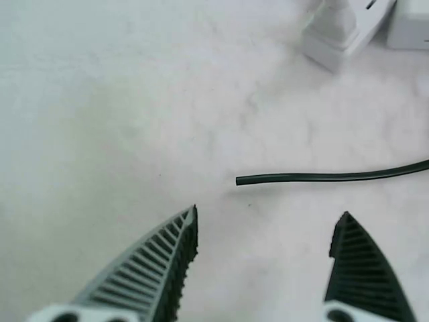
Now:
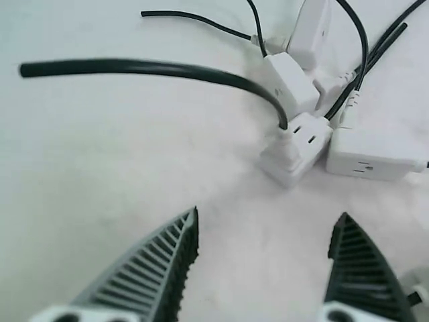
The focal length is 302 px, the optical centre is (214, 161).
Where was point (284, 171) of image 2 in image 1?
[334, 50]
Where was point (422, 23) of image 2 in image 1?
out of view
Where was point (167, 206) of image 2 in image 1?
[195, 109]
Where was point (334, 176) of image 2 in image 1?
[398, 52]
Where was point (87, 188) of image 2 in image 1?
[106, 98]
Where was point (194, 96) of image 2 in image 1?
out of view
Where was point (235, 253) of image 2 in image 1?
[276, 153]
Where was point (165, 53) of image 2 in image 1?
out of view
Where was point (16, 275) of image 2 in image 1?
[51, 191]
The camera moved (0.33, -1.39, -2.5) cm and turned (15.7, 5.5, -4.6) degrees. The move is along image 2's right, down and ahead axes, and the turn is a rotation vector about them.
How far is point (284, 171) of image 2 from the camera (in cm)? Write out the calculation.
Same point in image 1: (334, 50)
Lens distortion: small
Corrected for the turn = (334, 50) rotated by (-15.7, -5.5, 4.6) degrees = (301, 147)
Shift in y = 147 - 171 = -24 px
Pixels from centre = 147 - 161 = -14 px
Depth = (focal length * move down - pixels from centre * move ahead) / shift = (302 * (-1.39) - (-14) * (-2.5)) / (-24) = (-419.78 - 35) / (-24) = -454.78 / (-24) = 18.9 cm
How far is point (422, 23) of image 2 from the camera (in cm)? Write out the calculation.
Same point in image 1: out of view, so can't triangulate
Estimated depth ~ 26.0 cm
